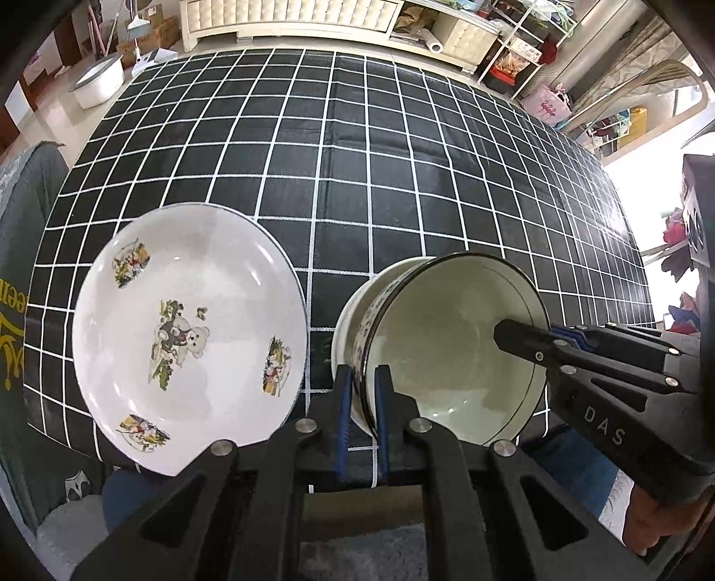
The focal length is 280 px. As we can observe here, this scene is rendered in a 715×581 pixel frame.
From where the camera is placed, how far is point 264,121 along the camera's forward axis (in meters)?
0.244

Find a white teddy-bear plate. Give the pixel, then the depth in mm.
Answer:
(187, 322), 161 mm

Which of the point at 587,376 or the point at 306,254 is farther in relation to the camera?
the point at 306,254

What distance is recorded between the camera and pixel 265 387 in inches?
6.17

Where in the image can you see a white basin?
[96, 82]

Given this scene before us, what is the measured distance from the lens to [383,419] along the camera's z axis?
82 millimetres

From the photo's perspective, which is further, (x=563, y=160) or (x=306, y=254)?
(x=563, y=160)

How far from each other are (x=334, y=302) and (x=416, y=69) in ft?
1.456

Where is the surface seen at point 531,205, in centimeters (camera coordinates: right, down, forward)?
(23.5, -13.1, 31.1)

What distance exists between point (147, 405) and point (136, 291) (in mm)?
83

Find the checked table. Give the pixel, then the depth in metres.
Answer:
(402, 156), 0.272 metres

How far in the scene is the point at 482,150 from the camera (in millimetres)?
315

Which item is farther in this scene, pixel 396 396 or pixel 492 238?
pixel 492 238

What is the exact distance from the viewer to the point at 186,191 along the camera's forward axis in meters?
0.206

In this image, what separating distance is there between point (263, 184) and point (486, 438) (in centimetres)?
26.1

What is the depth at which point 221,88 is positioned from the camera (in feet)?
0.807

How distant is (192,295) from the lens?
166 mm

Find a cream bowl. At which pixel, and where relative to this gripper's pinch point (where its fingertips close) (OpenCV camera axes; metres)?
[447, 349], offset (0.052, -0.005, 0.027)

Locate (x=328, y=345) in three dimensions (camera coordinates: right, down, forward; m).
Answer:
(-0.025, 0.035, 0.205)

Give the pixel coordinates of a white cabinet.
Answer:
(291,17)

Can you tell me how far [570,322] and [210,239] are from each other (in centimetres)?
39.9

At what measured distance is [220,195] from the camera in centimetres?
21.3
